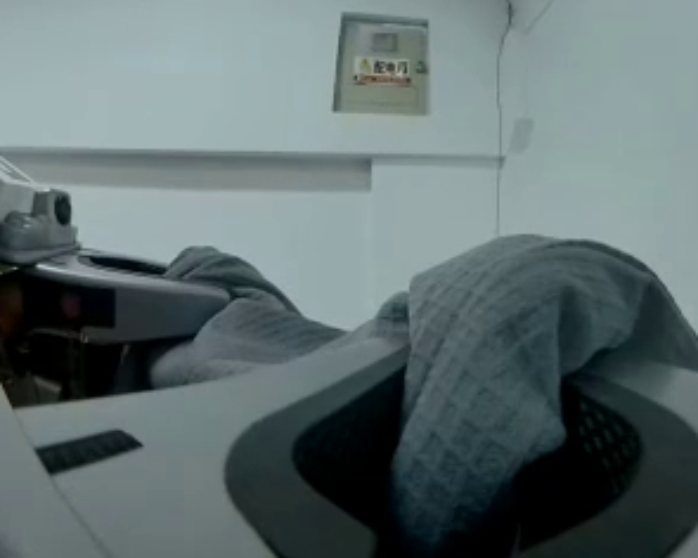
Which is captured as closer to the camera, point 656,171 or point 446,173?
point 656,171

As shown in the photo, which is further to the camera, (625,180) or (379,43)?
(379,43)

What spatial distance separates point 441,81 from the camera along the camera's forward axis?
1489mm

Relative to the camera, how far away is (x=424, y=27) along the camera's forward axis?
147.8 centimetres

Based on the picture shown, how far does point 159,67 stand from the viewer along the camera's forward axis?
156.6cm

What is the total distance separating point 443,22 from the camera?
144.5 centimetres

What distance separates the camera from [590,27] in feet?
2.694

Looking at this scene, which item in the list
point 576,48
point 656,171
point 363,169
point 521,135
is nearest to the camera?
point 656,171

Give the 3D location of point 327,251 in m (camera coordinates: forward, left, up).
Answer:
(1.740, 0.099, 0.123)

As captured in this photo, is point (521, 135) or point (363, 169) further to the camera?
point (363, 169)

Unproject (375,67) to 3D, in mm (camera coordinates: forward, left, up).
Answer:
(1520, -69, 988)

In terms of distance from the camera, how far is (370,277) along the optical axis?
1.700m

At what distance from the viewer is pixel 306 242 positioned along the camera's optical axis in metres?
1.740

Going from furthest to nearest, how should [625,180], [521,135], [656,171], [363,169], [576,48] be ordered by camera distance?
[363,169] > [521,135] > [576,48] > [625,180] > [656,171]

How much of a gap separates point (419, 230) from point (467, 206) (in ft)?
0.835

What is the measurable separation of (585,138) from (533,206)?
507 millimetres

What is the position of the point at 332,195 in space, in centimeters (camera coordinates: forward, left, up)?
(171.0, 8.8, 38.6)

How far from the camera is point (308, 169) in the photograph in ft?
5.586

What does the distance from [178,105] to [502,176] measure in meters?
1.595

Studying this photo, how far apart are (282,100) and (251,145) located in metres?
0.245

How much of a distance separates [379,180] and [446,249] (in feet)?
1.447

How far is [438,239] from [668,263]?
1012mm

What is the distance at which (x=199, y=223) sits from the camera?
5.771 ft
